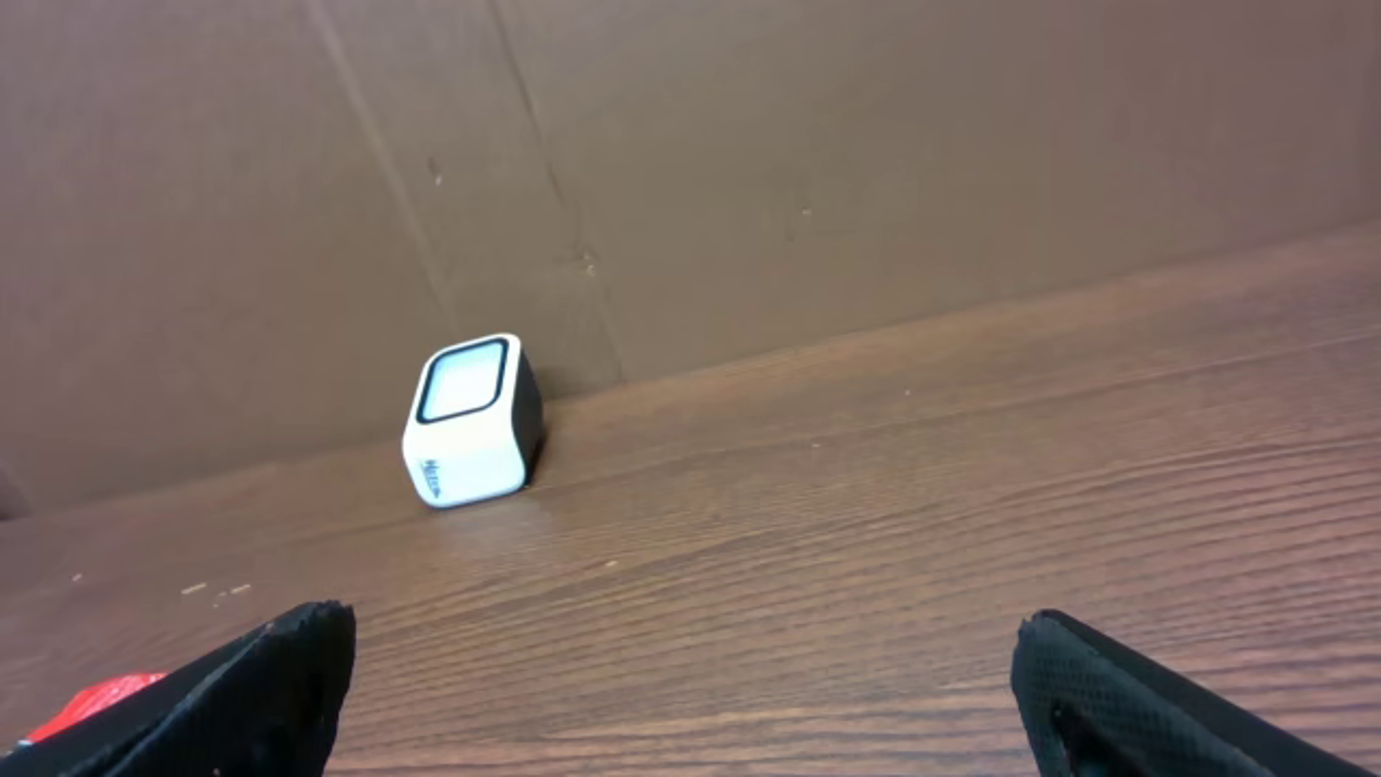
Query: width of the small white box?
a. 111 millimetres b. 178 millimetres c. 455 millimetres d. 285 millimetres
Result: a
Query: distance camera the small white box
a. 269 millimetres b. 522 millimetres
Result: b
